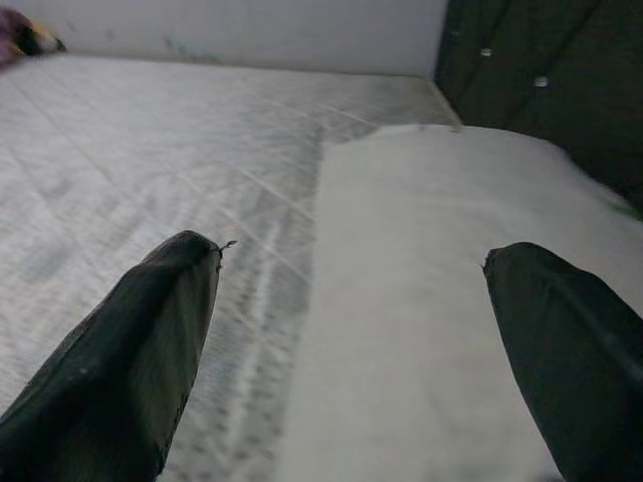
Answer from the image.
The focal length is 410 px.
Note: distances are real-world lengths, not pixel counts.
- Euclidean distance pixel column 373, row 414 to pixel column 424, row 133: 40.4 cm
- depth diff pixel column 168, row 206 - pixel column 348, row 392: 37.6 cm
- camera range to pixel column 275, row 147: 82.8 cm
